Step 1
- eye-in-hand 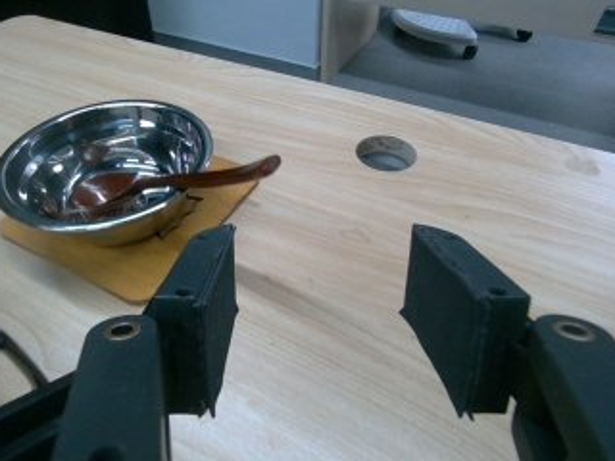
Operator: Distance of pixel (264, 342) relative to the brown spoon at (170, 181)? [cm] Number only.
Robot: 10.6
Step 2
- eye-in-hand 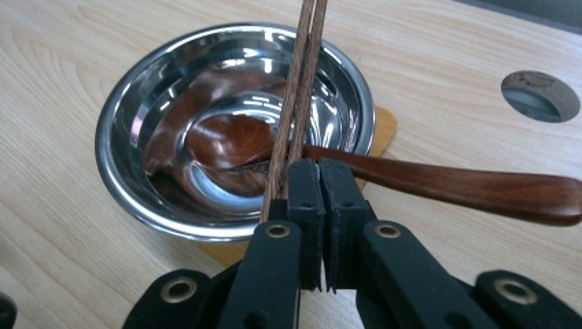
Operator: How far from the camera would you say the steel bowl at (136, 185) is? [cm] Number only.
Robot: 13.2
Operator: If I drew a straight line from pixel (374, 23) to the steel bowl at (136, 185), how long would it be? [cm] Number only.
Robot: 22.9
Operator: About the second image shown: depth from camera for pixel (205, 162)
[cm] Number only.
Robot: 16.9
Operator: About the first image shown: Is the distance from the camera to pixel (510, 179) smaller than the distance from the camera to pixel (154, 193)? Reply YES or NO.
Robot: NO
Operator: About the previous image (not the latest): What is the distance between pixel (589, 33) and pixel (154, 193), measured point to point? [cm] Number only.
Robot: 135.3
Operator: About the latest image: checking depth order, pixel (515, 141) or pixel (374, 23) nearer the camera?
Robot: pixel (515, 141)
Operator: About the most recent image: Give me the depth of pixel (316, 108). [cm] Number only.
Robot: 17.4
